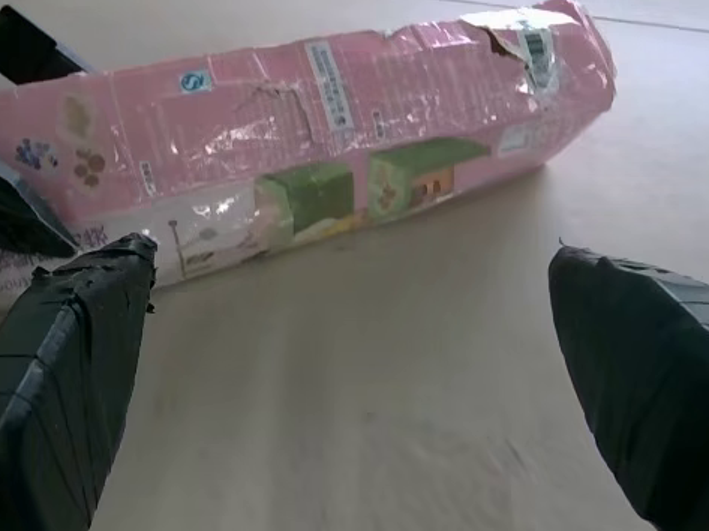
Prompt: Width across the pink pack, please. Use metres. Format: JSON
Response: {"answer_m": 0.071}

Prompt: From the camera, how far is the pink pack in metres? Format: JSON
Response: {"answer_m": 0.197}

